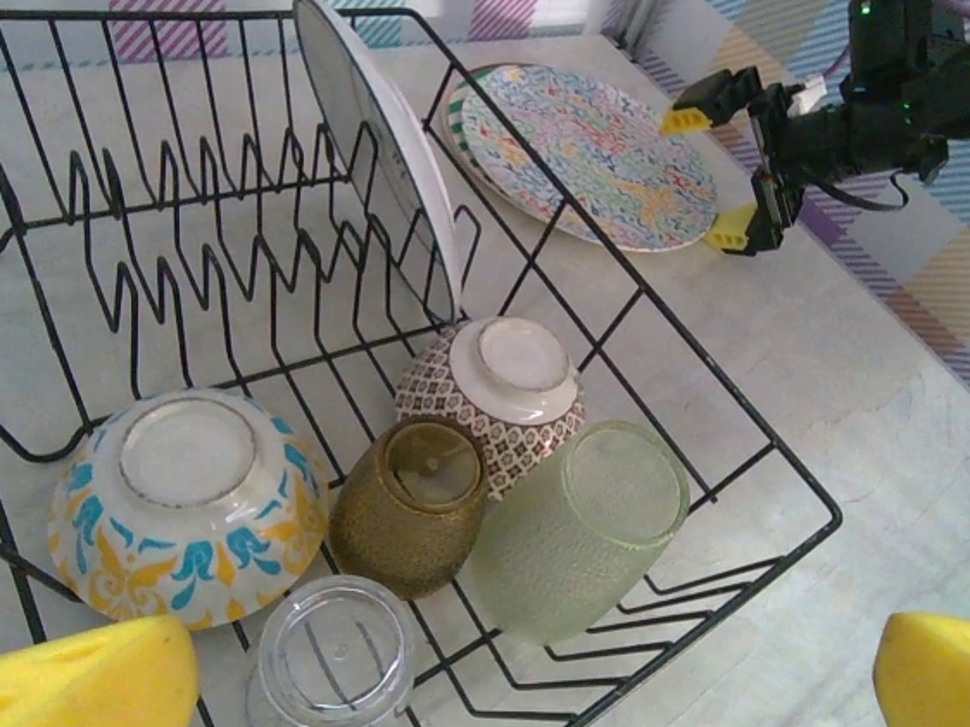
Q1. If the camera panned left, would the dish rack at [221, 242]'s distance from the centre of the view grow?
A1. No

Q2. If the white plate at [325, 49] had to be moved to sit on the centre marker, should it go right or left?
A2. Right

